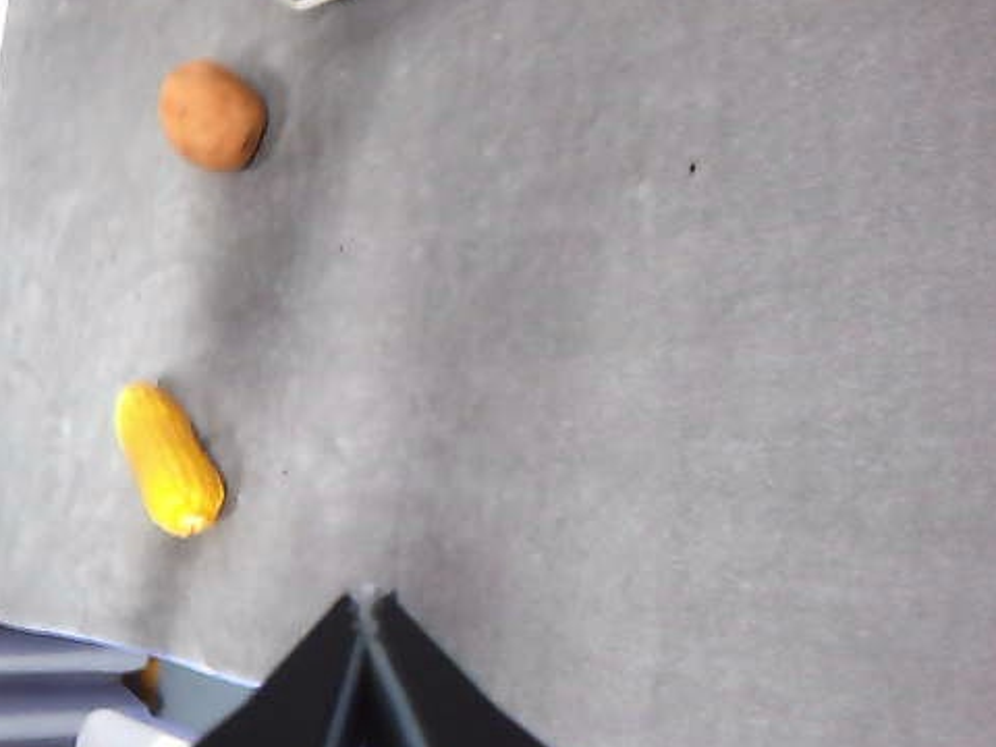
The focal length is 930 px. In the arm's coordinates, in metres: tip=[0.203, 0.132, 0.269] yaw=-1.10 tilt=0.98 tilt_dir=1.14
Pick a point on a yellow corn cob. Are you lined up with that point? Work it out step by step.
Yellow corn cob: pixel (179, 480)
Where the gripper would land if lowered straight down: (899, 707)
Offset right in the image ≈ -0.363 m
Offset up in the image ≈ 0.140 m
Image right, in the arm's axes = (cos(yaw), sin(yaw)) = (cos(-1.10), sin(-1.10)) = (0.454, -0.891)
Image up, in the arm's axes = (-sin(yaw), cos(yaw)) = (0.891, 0.454)
Move = offset right · image right + offset up · image up = -0.363 · (0.454, -0.891) + 0.140 · (0.891, 0.454) = (-0.040, 0.387) m
Goal = tip + move = (0.203, 0.132) + (-0.040, 0.387) = (0.163, 0.519) m
Distance to move = √((-0.040)² + 0.387²) = 0.389 m
Lined up (within 0.02 m)? 0.389 ≥ 0.02, so no
